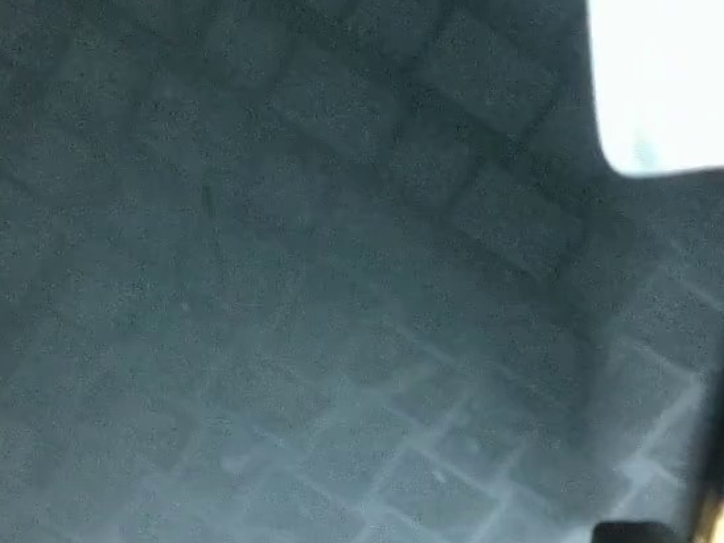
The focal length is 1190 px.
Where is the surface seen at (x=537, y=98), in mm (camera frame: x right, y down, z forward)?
(17, -17, 116)

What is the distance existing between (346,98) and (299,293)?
0.066 feet

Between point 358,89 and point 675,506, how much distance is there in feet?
0.176

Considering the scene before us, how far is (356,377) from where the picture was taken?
122mm

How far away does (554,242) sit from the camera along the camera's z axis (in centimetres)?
11.9

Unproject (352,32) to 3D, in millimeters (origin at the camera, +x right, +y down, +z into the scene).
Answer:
(-1, -23, 116)

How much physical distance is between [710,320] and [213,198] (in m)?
0.051

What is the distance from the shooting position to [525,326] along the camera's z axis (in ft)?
0.397

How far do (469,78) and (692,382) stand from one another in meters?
0.038

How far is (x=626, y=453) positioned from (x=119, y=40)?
65 millimetres

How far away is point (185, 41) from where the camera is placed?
0.380 ft

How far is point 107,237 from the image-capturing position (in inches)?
4.74

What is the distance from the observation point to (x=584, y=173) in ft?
0.385

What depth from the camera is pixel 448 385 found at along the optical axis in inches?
4.81

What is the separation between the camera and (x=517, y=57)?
0.115 metres

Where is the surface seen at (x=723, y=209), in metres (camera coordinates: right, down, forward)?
(0.035, -0.006, 0.115)

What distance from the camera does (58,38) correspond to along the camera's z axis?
11.6cm
